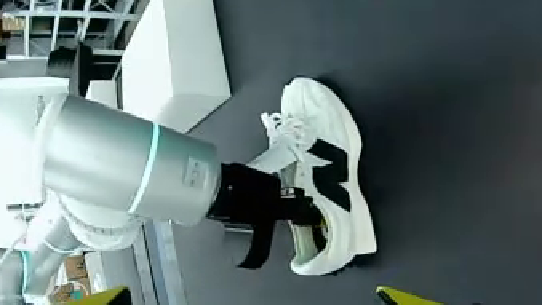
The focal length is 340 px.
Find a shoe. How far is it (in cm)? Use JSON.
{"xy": [314, 125], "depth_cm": 46.1}
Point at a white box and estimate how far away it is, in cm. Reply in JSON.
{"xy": [171, 64], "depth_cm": 64.8}
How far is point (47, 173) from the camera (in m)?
0.272
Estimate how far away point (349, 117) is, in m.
0.464
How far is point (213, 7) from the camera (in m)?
0.757
